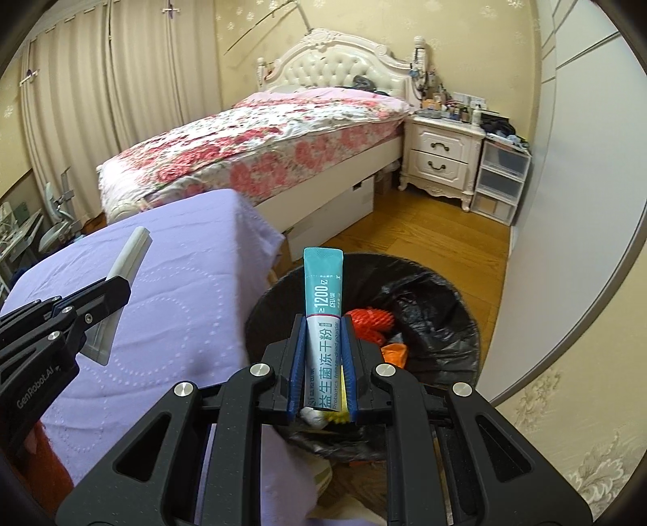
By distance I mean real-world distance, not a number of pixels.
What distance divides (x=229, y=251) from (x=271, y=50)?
2.973 m

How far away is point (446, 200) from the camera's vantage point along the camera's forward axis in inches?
62.65

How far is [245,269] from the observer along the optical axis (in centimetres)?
28.3

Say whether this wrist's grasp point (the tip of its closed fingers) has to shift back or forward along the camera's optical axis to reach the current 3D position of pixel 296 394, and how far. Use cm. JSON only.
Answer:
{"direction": "back", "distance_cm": 5.6}

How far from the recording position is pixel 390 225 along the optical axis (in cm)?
139.0

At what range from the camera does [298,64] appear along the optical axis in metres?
1.876

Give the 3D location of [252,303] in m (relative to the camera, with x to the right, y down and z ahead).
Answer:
(-0.087, 0.051, 0.288)

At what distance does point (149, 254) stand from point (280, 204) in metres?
0.667

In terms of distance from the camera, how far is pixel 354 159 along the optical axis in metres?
1.171

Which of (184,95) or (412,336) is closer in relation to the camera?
(412,336)

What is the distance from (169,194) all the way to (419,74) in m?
1.830

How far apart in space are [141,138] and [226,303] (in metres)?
2.937

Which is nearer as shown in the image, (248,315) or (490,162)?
(248,315)

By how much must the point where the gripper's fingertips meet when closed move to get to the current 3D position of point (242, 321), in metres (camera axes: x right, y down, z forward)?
(-0.074, 0.017, 0.081)

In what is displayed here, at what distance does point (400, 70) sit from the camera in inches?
56.69

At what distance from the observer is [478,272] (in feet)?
3.495

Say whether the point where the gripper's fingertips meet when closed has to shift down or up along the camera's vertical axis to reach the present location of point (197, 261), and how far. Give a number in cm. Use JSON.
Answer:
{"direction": "up", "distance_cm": 3.6}

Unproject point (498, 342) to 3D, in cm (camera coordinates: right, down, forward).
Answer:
(59.7, 27.9, 67.0)

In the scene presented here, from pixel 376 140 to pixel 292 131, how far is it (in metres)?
0.610

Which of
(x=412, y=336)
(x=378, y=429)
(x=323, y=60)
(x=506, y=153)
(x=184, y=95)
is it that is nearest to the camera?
(x=378, y=429)

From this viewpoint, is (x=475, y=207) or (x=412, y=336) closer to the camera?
(x=412, y=336)

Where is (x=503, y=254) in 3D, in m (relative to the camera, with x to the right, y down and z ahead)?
(1.009, -0.039, 1.142)

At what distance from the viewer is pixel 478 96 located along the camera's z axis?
1.266 metres

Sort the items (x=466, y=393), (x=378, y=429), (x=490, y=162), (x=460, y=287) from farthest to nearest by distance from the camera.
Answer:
1. (x=490, y=162)
2. (x=460, y=287)
3. (x=378, y=429)
4. (x=466, y=393)

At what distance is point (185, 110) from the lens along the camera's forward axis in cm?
221.2

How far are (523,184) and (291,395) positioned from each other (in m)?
1.710

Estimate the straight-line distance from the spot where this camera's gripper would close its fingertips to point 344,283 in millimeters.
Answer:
243
